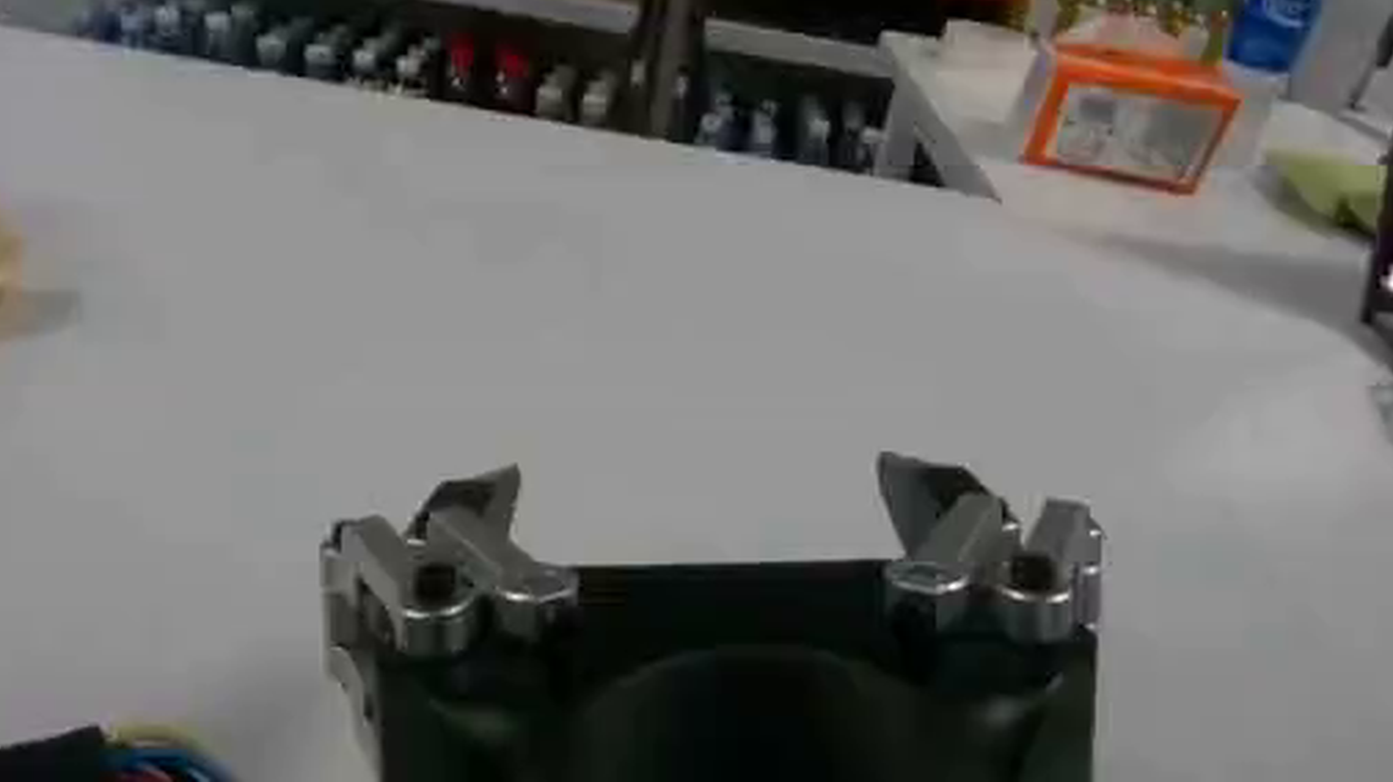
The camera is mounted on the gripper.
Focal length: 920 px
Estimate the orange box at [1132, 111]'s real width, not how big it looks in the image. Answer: It measures about 3.9 inches.
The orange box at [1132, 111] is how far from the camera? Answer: The depth is 28.4 inches.
